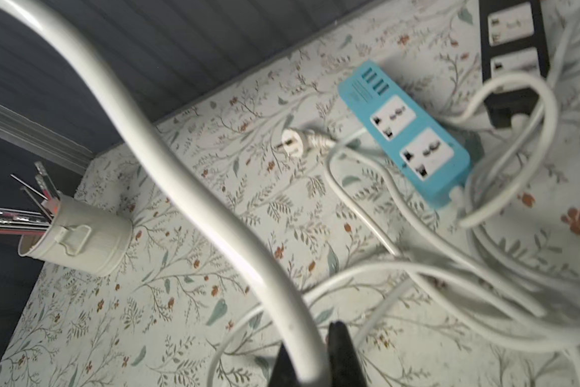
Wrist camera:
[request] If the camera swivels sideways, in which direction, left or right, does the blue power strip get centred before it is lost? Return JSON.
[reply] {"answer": "right"}
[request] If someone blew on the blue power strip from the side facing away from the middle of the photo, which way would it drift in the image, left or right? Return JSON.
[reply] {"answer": "left"}
